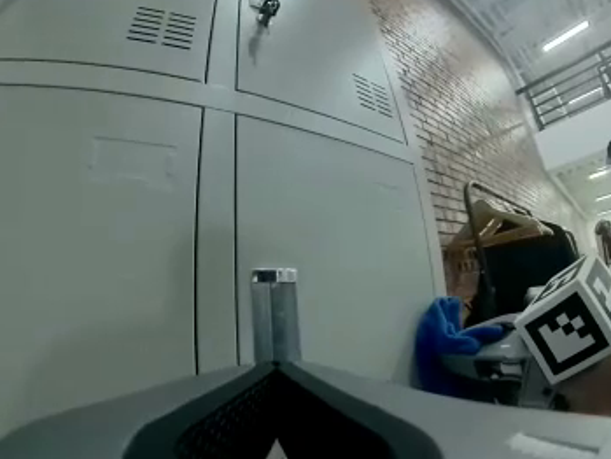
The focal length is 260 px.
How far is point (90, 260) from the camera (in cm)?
16.2
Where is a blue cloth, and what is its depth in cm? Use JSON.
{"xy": [443, 342], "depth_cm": 23.7}
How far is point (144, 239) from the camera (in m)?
0.182
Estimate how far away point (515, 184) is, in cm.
209.9
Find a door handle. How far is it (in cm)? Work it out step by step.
Location: (275, 314)
Edge pixels: (253, 316), (299, 314)
Size in pixels = √((299 - 253)² + (316 - 314)²) = 46 px
Physical size ≈ 3.9 cm
Distance = focal length × physical size / size in pixels = 260 × 3.9 / 46 = 22.0 cm
